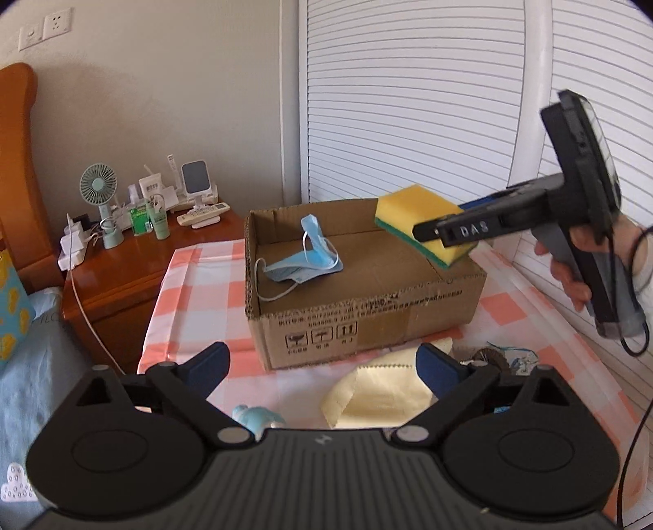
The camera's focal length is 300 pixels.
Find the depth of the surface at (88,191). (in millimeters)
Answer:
543 millimetres
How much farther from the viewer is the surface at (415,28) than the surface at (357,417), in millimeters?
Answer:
250 millimetres
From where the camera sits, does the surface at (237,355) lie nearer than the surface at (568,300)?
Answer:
Yes
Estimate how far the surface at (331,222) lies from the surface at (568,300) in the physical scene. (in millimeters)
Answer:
444 millimetres
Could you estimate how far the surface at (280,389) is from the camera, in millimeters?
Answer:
280 millimetres
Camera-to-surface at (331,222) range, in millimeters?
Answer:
489 millimetres
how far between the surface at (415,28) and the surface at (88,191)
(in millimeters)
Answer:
830 millimetres
